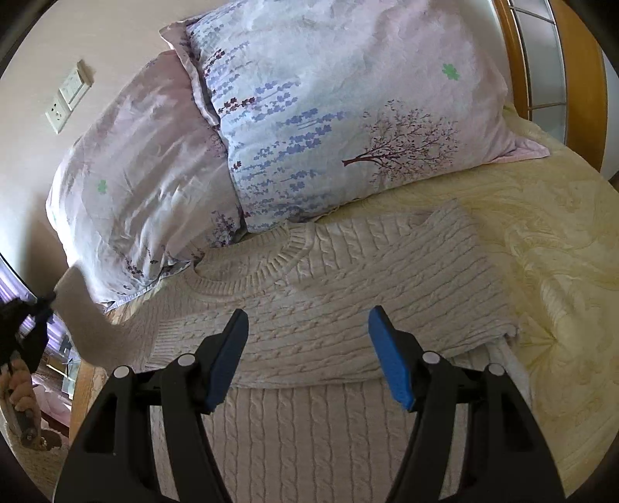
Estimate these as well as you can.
From pixel (120, 161), how far is pixel (400, 196)?
[A] 0.21 m [B] 0.41 m
Answer: [B]
Any idea how far pixel (210, 393) is from pixel (266, 368)?
[A] 0.28 m [B] 0.15 m [C] 0.54 m [D] 0.08 m
Answer: [B]
Need the farther of pixel (400, 196) and pixel (266, 368) from the camera.
[A] pixel (400, 196) [B] pixel (266, 368)
Answer: [A]
Pixel (120, 161): how much farther than pixel (156, 423)?
[A] 0.13 m [B] 0.04 m [C] 0.07 m [D] 0.02 m
Answer: [C]
what is distance between pixel (156, 423) and pixel (291, 240)
[A] 0.19 m [B] 0.29 m [C] 0.08 m [D] 0.13 m
Answer: [B]
Is pixel (486, 308) more in the foreground than pixel (210, 393)?
[A] Yes [B] No
Answer: [B]
what depth is pixel (291, 240) at
[A] 0.29 m [B] 0.56 m
Answer: [A]
